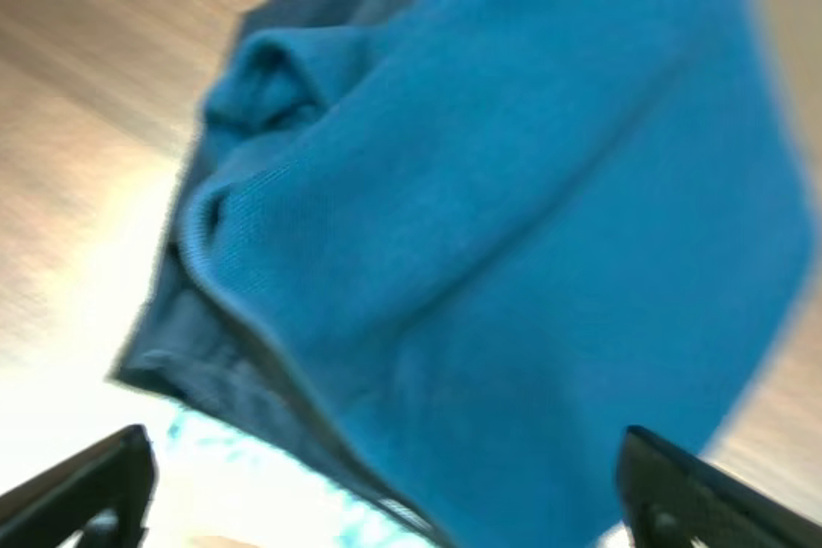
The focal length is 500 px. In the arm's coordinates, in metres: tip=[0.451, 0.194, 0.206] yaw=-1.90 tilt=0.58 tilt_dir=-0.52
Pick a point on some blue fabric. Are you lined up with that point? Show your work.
Blue fabric: at (495, 226)
Going straight down, the gripper lands at: (357, 399)
Error right in the picture ~ 0.045 m
Error up in the picture ~ 0.060 m
Picture right, in the arm's axes = (cos(yaw), sin(yaw)) = (cos(-1.90), sin(-1.90)) = (-0.323, -0.946)
Picture up, in the arm's axes = (-sin(yaw), cos(yaw)) = (0.946, -0.323)
Move = error right * picture right + error up * picture up = 0.045 * (-0.323, -0.946) + 0.060 * (0.946, -0.323) = (0.042, -0.062) m
Target = tip + move = (0.451, 0.194) + (0.042, -0.062) = (0.493, 0.132) m
Length of the move = sqrt(0.042**2 + (-0.062)**2) = 0.075 m
Lined up (within 0.02 m)? 0.075 >= 0.02, so no
